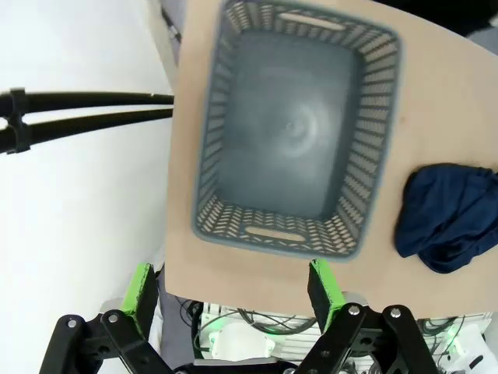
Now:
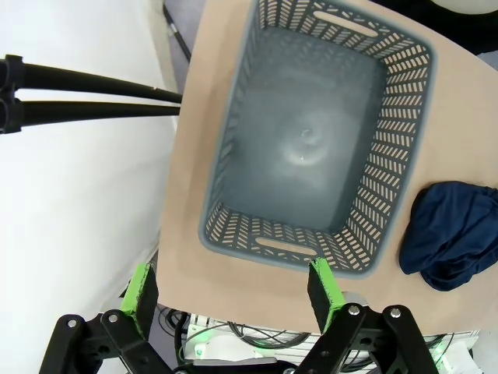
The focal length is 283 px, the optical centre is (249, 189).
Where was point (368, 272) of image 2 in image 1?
[352, 255]
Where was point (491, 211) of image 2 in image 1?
[487, 192]
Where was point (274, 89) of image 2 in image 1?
[256, 88]
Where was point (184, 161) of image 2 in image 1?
[180, 161]
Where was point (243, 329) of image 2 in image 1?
[253, 316]
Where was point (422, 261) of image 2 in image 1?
[417, 244]
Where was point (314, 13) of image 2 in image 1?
[281, 15]
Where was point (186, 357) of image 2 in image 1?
[201, 345]
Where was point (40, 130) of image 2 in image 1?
[51, 142]
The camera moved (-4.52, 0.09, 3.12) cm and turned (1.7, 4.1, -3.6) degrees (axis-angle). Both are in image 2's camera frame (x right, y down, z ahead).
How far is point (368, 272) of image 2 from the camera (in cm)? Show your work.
Same point in image 1: (352, 255)
Lens distortion: too large to triangulate
Depth by eye ≈ 32.1 cm
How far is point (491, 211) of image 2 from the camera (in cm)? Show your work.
Same point in image 1: (487, 192)
Lens distortion: too large to triangulate
Depth by eye ≈ 38.7 cm
